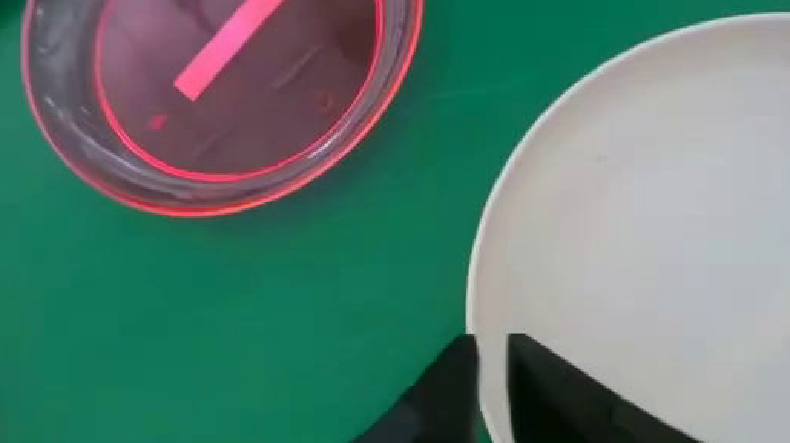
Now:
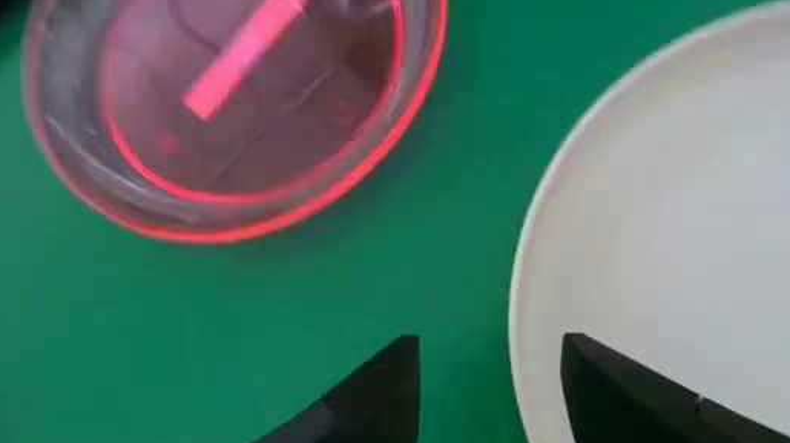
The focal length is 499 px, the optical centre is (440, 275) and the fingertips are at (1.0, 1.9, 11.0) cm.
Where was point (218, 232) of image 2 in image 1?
[205, 209]
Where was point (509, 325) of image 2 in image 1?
[466, 314]
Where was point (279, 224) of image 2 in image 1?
[263, 203]
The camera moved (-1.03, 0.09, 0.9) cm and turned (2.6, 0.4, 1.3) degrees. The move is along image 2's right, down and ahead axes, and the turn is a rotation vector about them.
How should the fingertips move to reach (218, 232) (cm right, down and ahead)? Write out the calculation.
Match in image 1: (205, 209)
Lens distortion: small
Corrected for the turn = (205, 209) rotated by (-2.6, -0.4, -1.3) degrees = (201, 237)
Shift in x = 201 - 218 = -17 px
Pixels from centre = 201 - 440 = -239 px
Depth = (focal length · move right - pixels from centre · move ahead) / shift = (499 · (-1.03) - (-239) · 0.9) / (-17) = (-513.97 - (-215.1)) / (-17) = -298.87 / (-17) = 17.6 cm
Right of the camera = (x - centre x) · depth / focal length = (218 - 440) · 17.6 / 499 = -7.8 cm
Down from the camera = (y - centre y) · depth / focal length = (232 - 275) · 17.6 / 499 = -1.5 cm
Offset = (right, down, depth) - fingertips = (-7.8, -1.5, 17.6) - (1.0, 1.9, 11.0) = (-8.8, -3.4, 6.6) cm
Between the fingers? no
